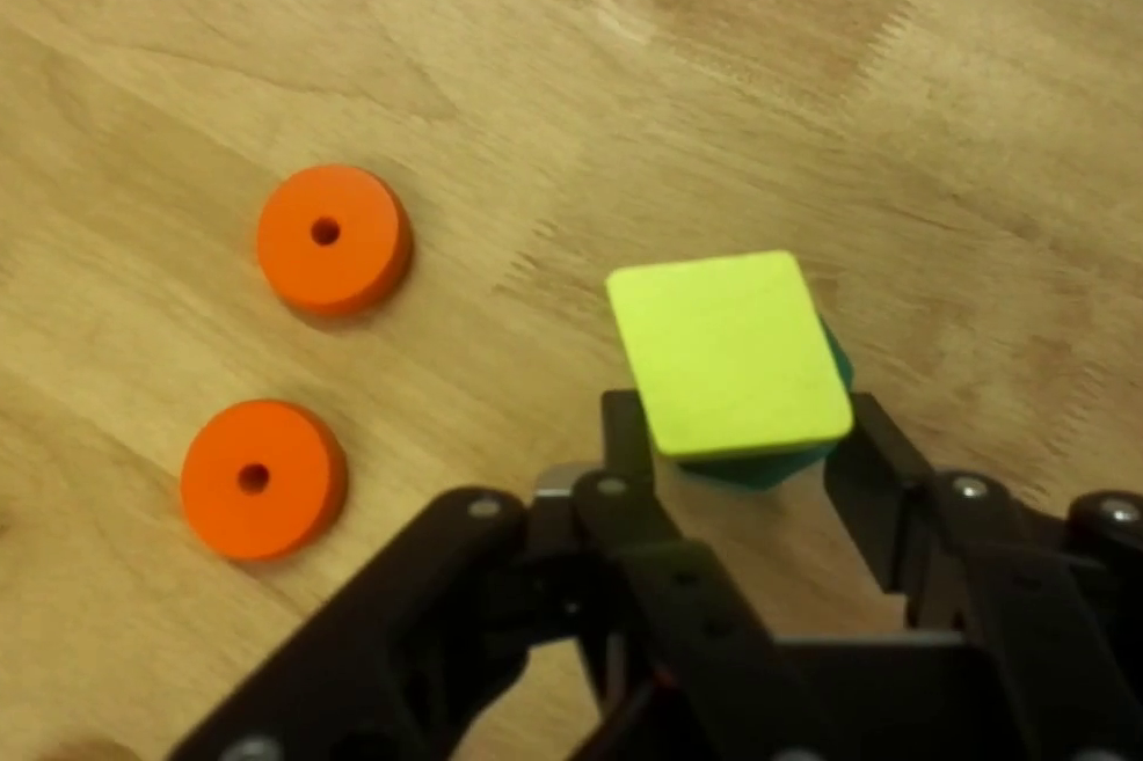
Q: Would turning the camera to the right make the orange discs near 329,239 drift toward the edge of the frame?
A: yes
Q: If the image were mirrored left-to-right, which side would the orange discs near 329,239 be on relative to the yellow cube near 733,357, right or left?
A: right
